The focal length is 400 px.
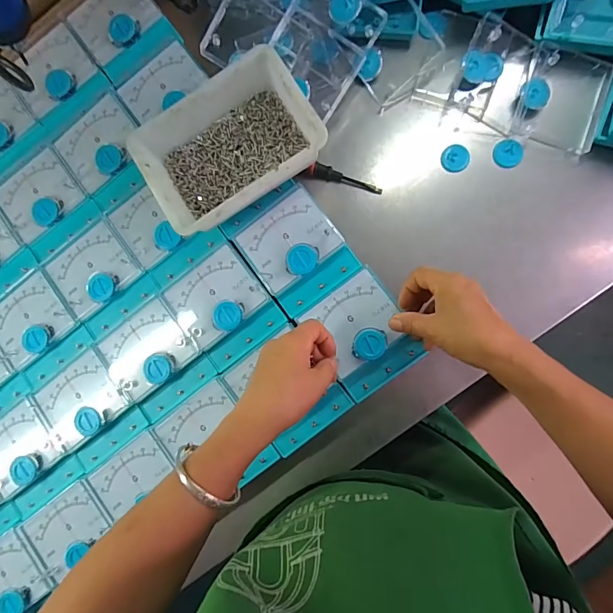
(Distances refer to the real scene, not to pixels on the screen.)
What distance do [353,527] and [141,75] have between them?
512 millimetres

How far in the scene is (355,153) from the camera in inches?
18.60

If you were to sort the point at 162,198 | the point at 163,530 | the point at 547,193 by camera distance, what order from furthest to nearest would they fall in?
the point at 547,193, the point at 162,198, the point at 163,530

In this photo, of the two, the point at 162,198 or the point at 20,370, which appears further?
the point at 20,370

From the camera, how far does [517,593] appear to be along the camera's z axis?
182 mm

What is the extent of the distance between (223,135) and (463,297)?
0.982 feet

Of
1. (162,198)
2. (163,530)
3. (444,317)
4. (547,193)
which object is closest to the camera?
(163,530)

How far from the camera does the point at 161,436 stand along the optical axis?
44.0 centimetres

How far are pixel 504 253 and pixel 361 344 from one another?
0.640 feet

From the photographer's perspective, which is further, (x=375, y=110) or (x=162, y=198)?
(x=375, y=110)

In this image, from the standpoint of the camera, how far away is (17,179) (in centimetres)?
47.5

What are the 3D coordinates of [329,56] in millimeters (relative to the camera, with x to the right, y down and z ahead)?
(27, -294, 468)

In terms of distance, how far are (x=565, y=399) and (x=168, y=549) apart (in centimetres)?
29.8

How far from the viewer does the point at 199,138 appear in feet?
1.422

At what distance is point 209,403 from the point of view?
1.440ft

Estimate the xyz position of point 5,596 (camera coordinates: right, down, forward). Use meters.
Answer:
(-0.342, 0.330, 0.452)

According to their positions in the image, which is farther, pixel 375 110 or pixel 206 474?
pixel 375 110

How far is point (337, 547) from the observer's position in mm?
237

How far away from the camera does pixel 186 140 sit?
0.433m

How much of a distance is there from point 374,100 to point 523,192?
0.654ft

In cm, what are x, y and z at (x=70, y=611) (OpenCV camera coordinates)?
(-14.4, 18.7, 24.3)

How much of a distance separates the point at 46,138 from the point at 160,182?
19.0cm

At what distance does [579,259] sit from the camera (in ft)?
1.429
